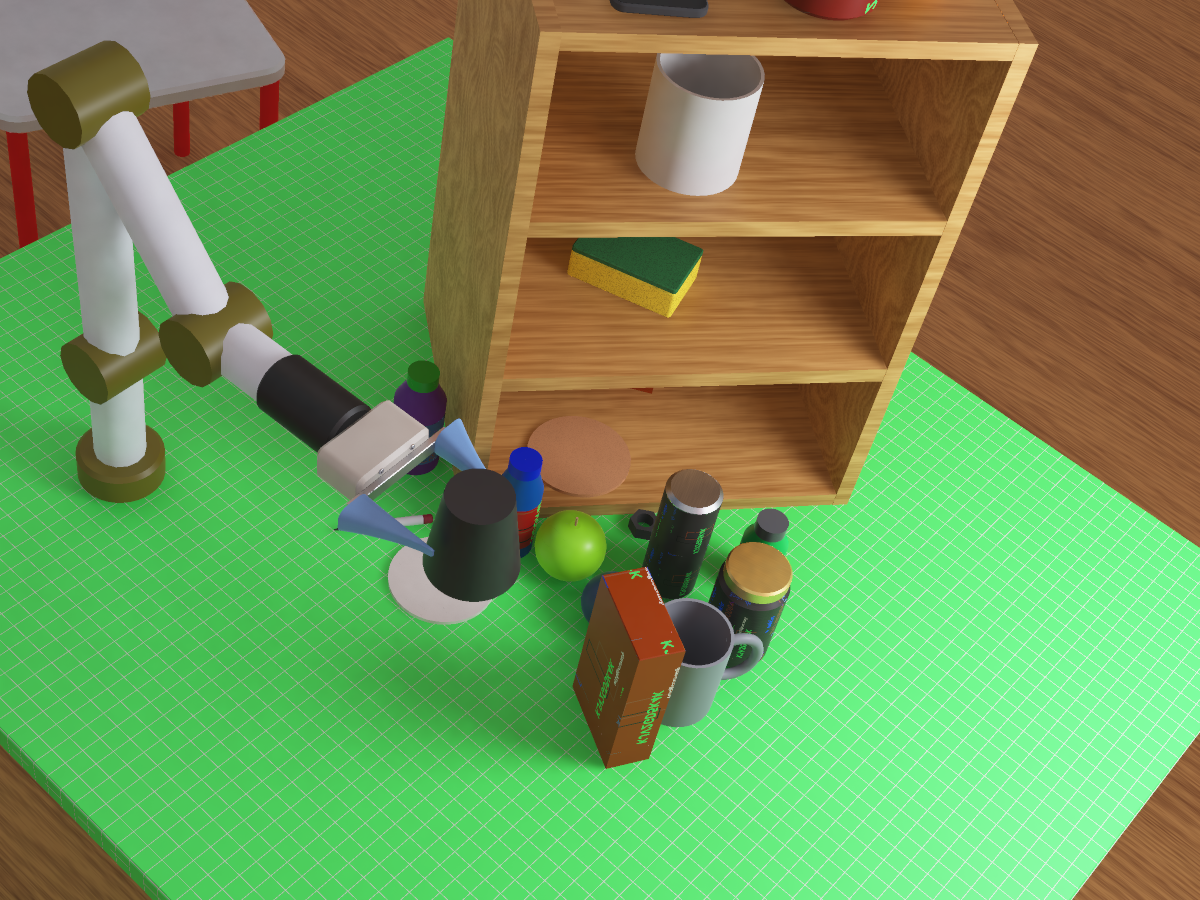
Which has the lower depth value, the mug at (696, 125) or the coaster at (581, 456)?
the mug

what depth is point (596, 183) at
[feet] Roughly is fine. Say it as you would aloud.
five feet

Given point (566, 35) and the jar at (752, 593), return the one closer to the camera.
point (566, 35)

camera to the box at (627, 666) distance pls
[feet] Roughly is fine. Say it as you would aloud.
five feet

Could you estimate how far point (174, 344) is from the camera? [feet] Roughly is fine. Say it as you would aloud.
four feet

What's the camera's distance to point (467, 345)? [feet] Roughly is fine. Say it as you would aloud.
five feet

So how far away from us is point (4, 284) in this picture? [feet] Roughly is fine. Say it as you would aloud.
six feet

